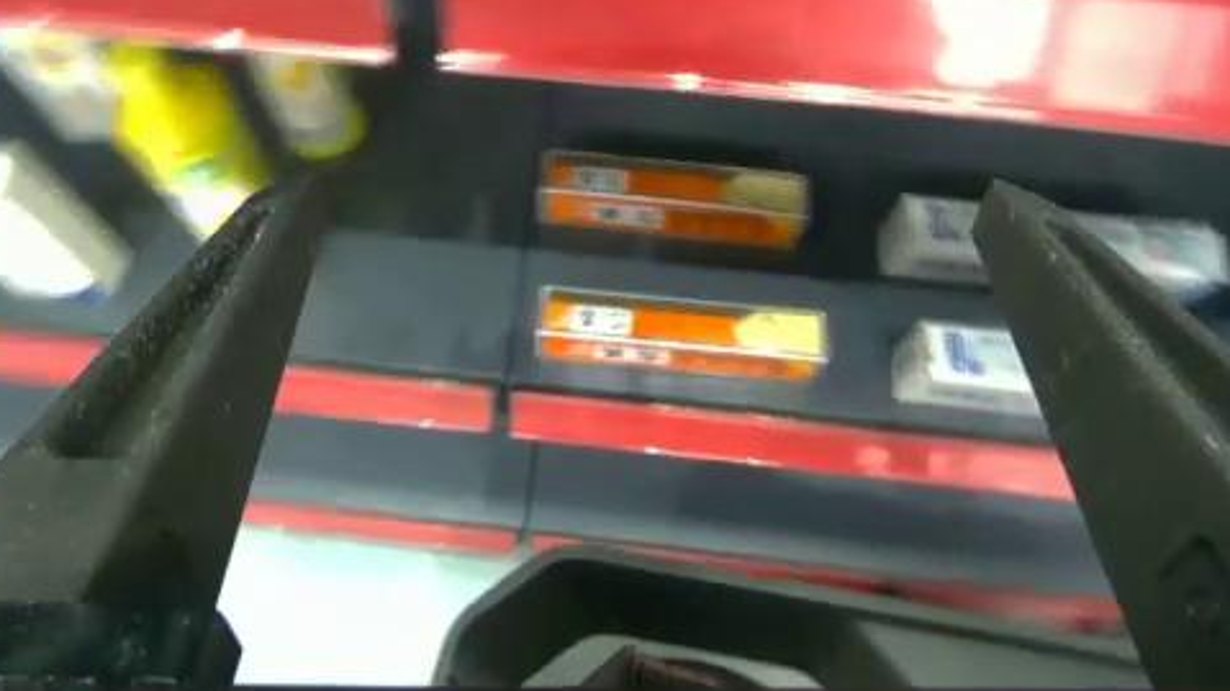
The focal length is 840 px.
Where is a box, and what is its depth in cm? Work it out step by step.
Position in the image: (609, 330)
Opposite edges: (540, 323), (824, 348)
Apparent span = √((824 - 540)² + (348 - 323)²) = 285 px
Actual span ≈ 18.8 cm
Distance = focal length × actual span / apparent span = 840 × 18.8 / 285 = 55.4 cm
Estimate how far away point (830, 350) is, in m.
0.59
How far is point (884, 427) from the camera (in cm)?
57.6
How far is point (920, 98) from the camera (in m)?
0.23
